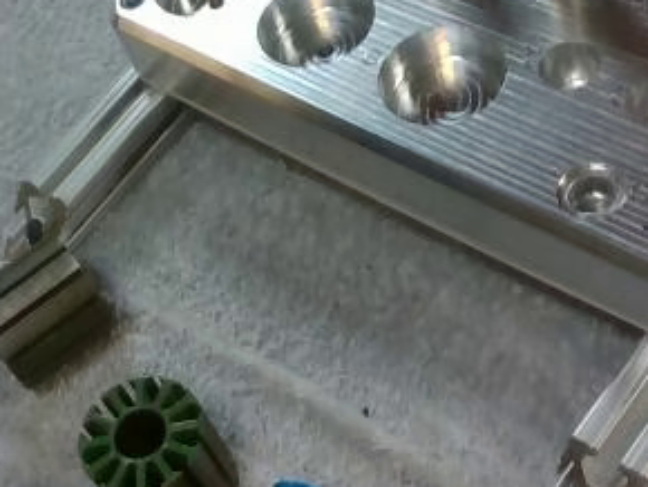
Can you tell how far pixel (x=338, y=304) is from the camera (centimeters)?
46.5
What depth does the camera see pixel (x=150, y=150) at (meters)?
0.515
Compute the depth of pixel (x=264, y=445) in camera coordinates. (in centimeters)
44.2
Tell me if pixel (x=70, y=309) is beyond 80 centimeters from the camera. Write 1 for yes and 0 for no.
0
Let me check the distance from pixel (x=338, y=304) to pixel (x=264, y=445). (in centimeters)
5.6
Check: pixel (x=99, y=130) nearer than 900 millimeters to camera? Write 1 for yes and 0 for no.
1
